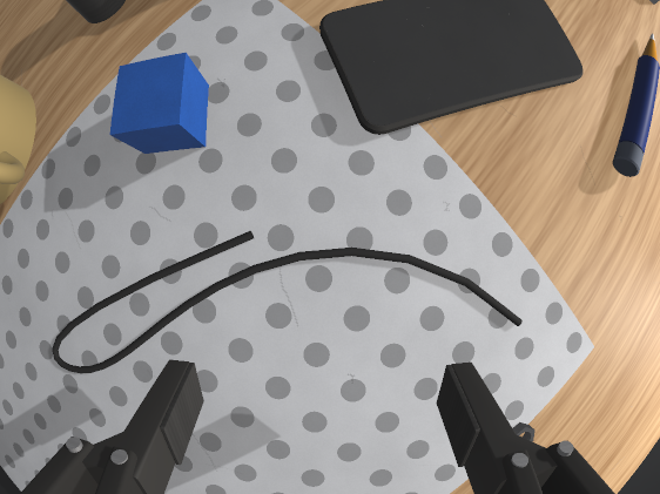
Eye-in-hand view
Q1. I need the actual distance from the point at x=408, y=360 to the marker at pixel x=638, y=114, not the on-screen one. Roughly is fine. Reply in plain English.
A1. Approximately 20 cm.

Q2. I want to know how far the phone at pixel x=445, y=53 is from the camera. Roughly is fine. Reply in plain English.
A2. That's 15 cm.

Q3. If you measured from the camera, how much farther would the nut at pixel x=526, y=428 be than the block at pixel x=161, y=105? Roughly is fine. Reply in plain English.
A3. Close to 3 cm.

Q4. Need depth of the point at x=145, y=95 from the camera. Roughly is fine. Reply in plain English.
A4. Around 12 cm.

Q5. How far does the camera sit from the marker at pixel x=638, y=114? Roughly is fine. Reply in plain English.
A5. The depth is 14 cm.

